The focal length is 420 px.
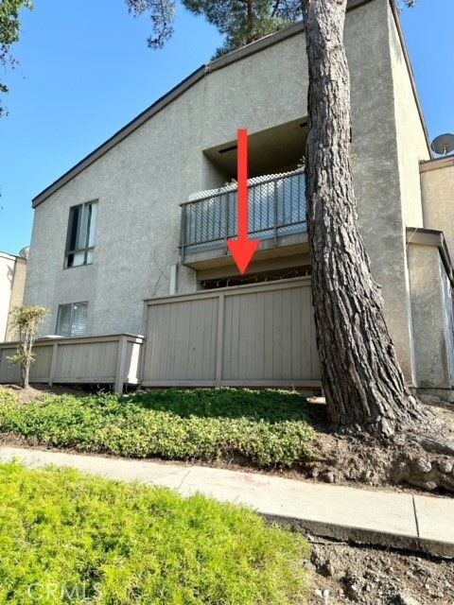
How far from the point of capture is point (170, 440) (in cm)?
467

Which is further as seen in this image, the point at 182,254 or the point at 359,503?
the point at 182,254

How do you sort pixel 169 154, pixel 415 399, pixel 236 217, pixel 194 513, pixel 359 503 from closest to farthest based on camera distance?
pixel 194 513, pixel 359 503, pixel 415 399, pixel 236 217, pixel 169 154

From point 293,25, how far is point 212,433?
369 inches

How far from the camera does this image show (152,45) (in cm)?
1249

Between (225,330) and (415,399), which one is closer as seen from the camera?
(415,399)

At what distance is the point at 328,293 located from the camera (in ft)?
15.6

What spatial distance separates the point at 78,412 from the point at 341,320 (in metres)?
3.60

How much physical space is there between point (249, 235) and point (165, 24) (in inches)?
312

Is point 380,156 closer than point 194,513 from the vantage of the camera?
No

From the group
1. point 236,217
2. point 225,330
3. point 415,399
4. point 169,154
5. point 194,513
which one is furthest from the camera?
point 169,154

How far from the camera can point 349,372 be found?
14.6 feet

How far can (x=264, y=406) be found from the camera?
5.29 metres

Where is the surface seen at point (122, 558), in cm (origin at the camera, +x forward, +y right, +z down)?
(203, -50, 122)

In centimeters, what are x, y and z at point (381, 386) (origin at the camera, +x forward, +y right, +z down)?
(435, 159, 86)

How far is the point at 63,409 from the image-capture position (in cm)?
584

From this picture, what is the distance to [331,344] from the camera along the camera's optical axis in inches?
182

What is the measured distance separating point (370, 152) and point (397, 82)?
1.86 meters

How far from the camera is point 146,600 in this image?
70.4 inches

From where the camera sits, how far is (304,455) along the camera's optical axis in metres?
4.11

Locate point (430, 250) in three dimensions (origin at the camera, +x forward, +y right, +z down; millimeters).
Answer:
(7324, 3517, -906)

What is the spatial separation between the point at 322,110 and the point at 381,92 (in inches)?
133

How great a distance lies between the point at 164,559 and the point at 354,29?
10049 mm
